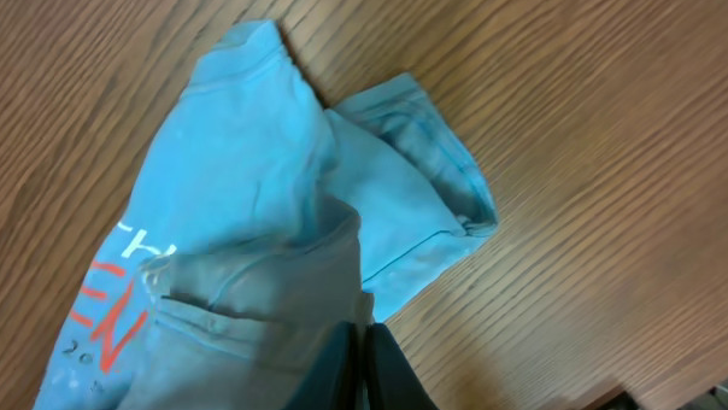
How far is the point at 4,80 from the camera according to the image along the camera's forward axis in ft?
0.801

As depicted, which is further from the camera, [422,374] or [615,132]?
[422,374]

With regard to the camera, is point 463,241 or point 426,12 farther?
point 463,241

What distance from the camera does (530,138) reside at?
0.275 m

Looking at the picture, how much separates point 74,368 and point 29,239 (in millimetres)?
104

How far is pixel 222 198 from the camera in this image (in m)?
0.259

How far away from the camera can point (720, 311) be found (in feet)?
1.118

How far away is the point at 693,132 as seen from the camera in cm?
28.0

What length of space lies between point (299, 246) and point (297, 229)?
0.037ft

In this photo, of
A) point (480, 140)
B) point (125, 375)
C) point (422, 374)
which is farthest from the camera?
point (422, 374)

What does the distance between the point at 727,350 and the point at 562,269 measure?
0.191 meters

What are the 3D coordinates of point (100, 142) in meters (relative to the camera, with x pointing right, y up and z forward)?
(-0.179, 0.042, 0.261)

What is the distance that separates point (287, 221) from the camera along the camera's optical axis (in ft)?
0.853

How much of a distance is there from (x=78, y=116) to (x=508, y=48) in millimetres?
286

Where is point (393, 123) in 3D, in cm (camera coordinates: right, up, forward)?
(2.0, 5.5, 26.2)

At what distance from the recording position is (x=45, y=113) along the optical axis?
0.829 feet

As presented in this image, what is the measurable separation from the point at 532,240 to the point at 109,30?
1.072 feet

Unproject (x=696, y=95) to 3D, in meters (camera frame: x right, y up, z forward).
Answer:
(0.231, 0.076, 0.271)

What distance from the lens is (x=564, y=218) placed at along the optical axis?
300 mm

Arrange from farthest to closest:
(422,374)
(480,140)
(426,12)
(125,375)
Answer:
1. (422,374)
2. (125,375)
3. (480,140)
4. (426,12)

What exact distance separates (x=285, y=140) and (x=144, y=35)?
109mm

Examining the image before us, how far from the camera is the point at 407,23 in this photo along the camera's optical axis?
24.4 cm

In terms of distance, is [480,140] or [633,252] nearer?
[480,140]
